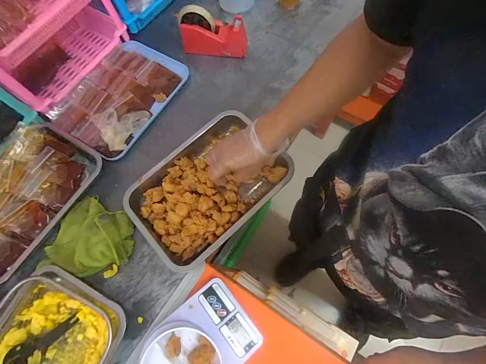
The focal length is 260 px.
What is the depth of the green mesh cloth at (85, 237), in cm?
51.5
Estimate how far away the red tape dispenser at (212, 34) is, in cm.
64.3
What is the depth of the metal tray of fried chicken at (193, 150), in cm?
53.8
